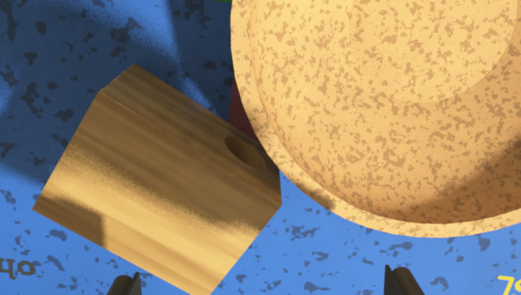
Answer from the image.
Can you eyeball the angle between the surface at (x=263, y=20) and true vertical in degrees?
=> 37
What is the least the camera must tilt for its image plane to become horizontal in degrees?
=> 22
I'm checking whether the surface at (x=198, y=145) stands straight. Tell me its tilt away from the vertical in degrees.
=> 0
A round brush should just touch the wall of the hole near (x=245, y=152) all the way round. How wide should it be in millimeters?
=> 16
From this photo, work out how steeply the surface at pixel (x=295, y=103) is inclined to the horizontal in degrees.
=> 43
